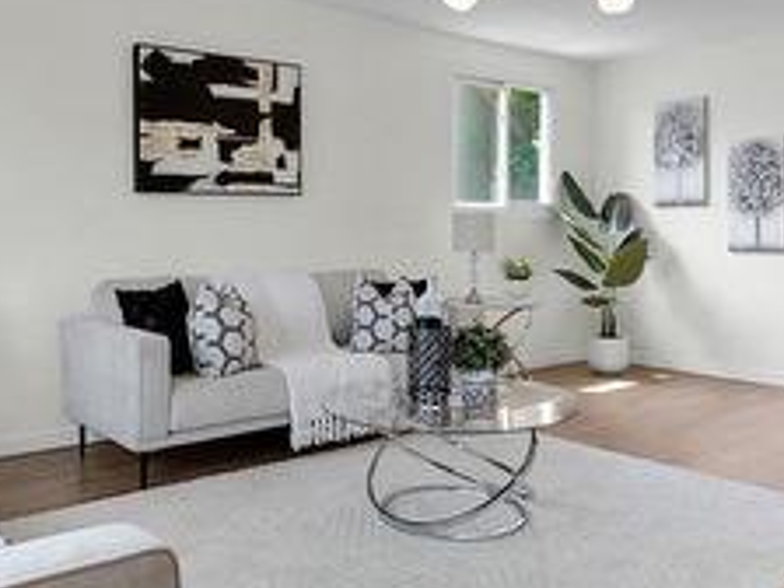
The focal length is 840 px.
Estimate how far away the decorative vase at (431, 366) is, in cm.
304.5
